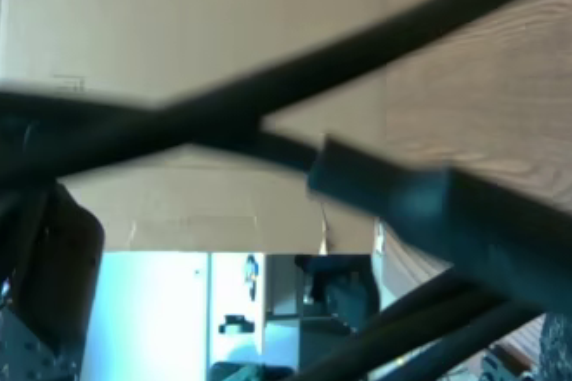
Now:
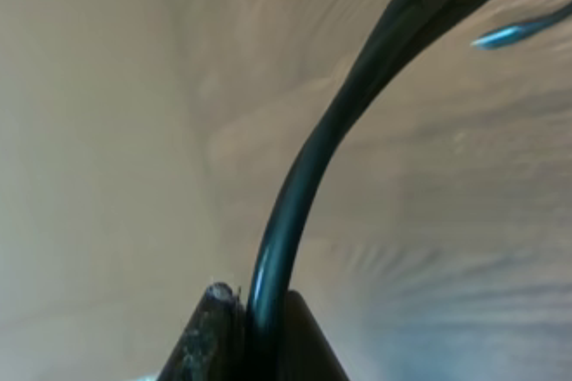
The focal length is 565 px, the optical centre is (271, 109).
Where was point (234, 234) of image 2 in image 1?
[397, 142]
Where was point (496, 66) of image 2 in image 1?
out of view
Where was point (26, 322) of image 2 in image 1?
[188, 168]
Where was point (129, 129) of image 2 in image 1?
[316, 15]
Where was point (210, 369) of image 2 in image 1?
on the gripper
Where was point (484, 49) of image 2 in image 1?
out of view
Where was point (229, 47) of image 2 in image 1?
out of view
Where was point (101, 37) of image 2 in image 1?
out of view
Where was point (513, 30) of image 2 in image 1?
out of view
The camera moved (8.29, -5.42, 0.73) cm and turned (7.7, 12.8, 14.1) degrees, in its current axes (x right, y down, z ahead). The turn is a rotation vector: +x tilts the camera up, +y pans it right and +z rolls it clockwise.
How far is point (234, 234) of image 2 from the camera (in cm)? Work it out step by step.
Match in image 1: (397, 142)
Lens distortion: small
Corrected for the turn = (397, 142) rotated by (-7.7, -12.8, -14.1) degrees = (284, 201)
Disparity in x = 284 − 234 = 50 px
Pixels from centre = 284 − 271 = 13 px
Depth = (focal length × move right − pixels from centre × move ahead) ÷ disparity = (565 × 8.29 − 13 × 0.73) ÷ 50 = (4683.85 − 9.49) ÷ 50 = 4674.36 ÷ 50 = 93.5 cm
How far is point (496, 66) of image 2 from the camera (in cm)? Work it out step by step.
Match in image 1: out of view, so can't triangulate
Depth ≈ 32.6 cm
